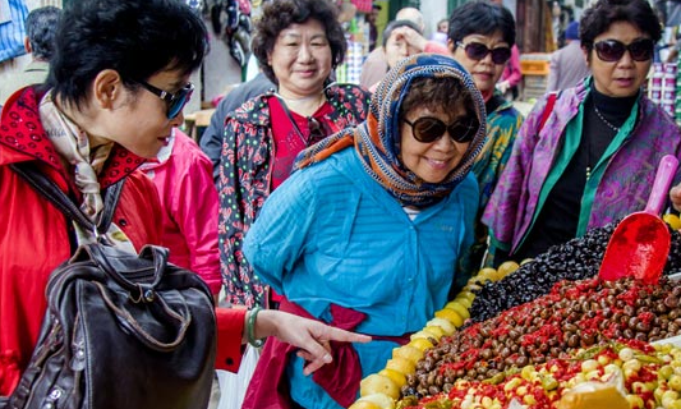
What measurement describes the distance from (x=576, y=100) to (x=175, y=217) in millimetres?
1876

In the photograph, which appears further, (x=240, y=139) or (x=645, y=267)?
(x=240, y=139)

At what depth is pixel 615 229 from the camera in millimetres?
2759

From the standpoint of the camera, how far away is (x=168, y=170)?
354cm

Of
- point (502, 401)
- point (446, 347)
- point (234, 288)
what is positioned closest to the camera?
point (502, 401)

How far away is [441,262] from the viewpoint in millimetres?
2758

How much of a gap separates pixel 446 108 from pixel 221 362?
3.55 ft

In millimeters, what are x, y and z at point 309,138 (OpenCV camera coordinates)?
(-139, -301, 3630)

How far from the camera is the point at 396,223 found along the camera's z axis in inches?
106

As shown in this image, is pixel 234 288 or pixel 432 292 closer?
pixel 432 292

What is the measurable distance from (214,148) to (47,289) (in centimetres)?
283

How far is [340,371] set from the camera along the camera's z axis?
2690 millimetres

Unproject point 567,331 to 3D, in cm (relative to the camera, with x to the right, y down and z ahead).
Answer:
(66, 37, 225)

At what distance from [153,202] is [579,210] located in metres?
1.95

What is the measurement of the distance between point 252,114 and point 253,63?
5848 millimetres

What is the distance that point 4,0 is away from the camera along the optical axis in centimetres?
622

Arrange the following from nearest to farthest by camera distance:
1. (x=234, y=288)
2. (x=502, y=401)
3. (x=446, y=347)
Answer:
(x=502, y=401) < (x=446, y=347) < (x=234, y=288)

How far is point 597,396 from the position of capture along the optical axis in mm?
1353

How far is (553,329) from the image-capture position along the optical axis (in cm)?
229

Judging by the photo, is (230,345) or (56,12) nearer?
(230,345)

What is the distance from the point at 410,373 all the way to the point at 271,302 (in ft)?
3.31

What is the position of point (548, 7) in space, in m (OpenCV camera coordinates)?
(6.04, -5.73, 22.57)

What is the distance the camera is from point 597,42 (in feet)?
11.0
